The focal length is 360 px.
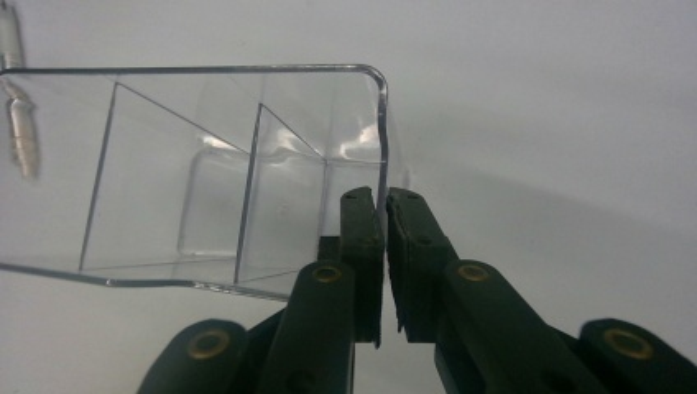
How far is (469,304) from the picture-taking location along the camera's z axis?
62 millimetres

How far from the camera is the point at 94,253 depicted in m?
0.22

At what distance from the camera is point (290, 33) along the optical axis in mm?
213

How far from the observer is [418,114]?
18.7cm

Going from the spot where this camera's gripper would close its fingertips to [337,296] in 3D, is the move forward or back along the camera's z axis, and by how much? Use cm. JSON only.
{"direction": "back", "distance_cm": 4.7}

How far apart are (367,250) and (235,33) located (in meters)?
0.20

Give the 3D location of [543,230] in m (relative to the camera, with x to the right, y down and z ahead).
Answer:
(0.090, 0.016, 0.164)

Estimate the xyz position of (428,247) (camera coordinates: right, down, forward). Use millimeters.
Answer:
(17, 11, 76)

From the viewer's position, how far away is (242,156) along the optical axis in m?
0.21

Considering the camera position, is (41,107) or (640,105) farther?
(41,107)

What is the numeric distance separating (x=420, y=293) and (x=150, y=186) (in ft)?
0.65

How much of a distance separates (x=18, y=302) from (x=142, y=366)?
0.330 ft

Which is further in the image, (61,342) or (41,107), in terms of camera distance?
(41,107)

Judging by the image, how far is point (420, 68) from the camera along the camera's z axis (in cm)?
19.0

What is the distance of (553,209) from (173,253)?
20.2 cm

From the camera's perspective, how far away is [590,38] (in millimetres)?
173

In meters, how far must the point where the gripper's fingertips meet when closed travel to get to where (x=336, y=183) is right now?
0.08

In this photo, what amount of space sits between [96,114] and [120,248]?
3.72 inches

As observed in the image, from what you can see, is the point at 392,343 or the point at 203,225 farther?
the point at 203,225

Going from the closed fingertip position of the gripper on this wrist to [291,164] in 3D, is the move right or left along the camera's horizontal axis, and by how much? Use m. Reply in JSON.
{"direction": "left", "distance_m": 0.040}

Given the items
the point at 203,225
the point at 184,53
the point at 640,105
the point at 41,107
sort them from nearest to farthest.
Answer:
the point at 640,105 → the point at 203,225 → the point at 184,53 → the point at 41,107

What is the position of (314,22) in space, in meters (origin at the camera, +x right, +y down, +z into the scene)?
(-0.020, -0.103, 0.210)

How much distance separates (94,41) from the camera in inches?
9.76

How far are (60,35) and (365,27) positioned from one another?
0.23 metres

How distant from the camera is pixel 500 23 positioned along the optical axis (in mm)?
184

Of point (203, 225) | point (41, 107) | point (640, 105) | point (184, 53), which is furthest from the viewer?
point (41, 107)

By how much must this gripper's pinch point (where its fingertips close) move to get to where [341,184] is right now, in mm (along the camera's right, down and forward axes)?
(-12, -13, 81)
